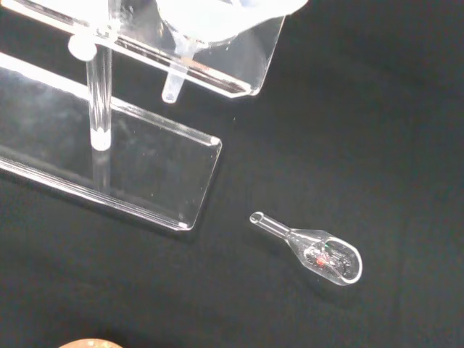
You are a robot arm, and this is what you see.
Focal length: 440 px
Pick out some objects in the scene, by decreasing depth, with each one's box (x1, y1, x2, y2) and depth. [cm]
1. clear glass scoop: [250, 212, 362, 286], 39.0 cm
2. clear acrylic rack: [0, 0, 307, 231], 38.5 cm
3. white ball: [68, 35, 97, 62], 24.2 cm

